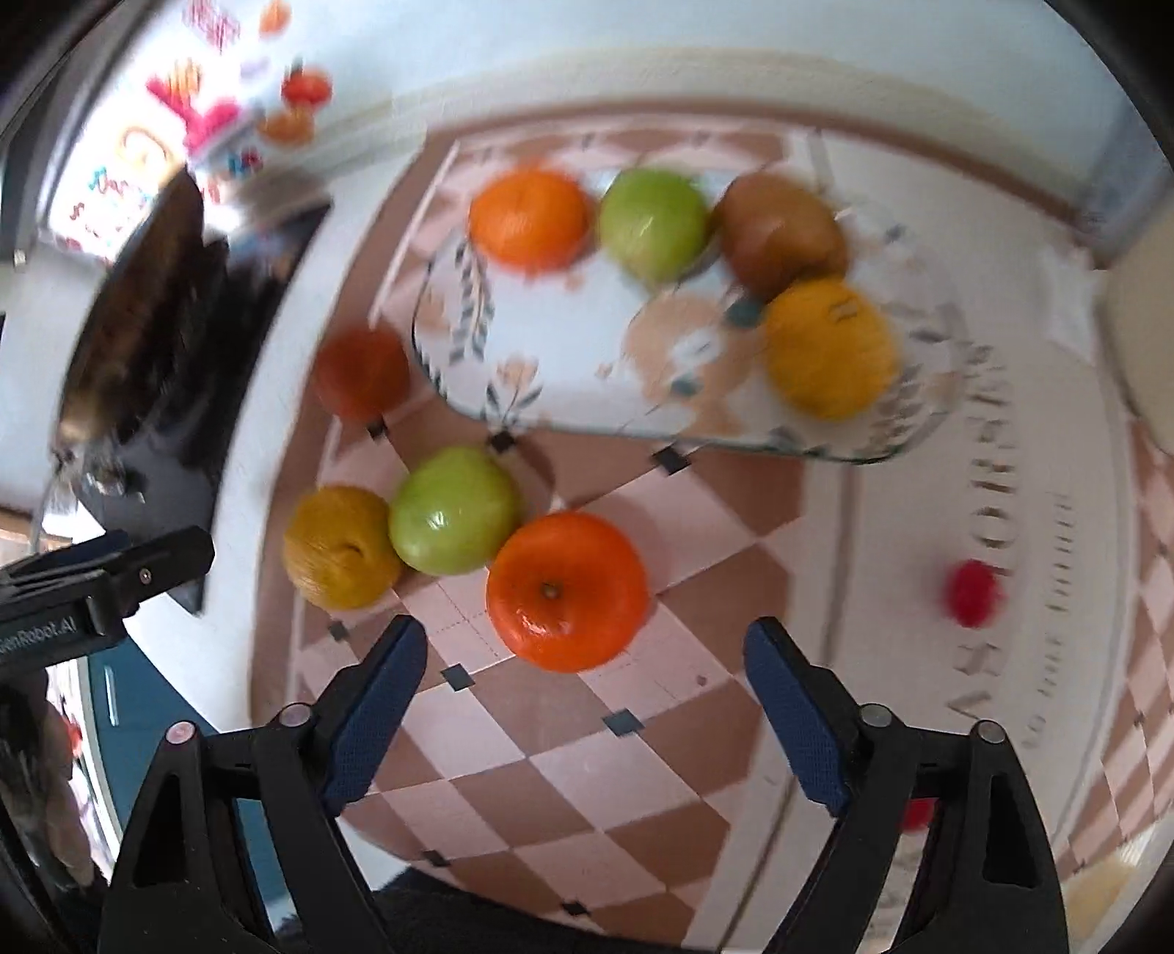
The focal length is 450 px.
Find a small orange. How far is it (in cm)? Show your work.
Location: (569, 584)
Edges: (495, 629), (639, 557)
Apparent size = sqrt((639 - 495)^2 + (629 - 557)^2) = 161 px
Physical size: about 6.0 cm
Depth = focal length * physical size / apparent size = 450 * 6.0 / 161 = 16.8 cm
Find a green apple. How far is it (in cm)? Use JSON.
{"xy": [454, 511], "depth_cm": 17.0}
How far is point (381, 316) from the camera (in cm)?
26.3
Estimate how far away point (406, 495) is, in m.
0.18
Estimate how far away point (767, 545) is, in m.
0.18
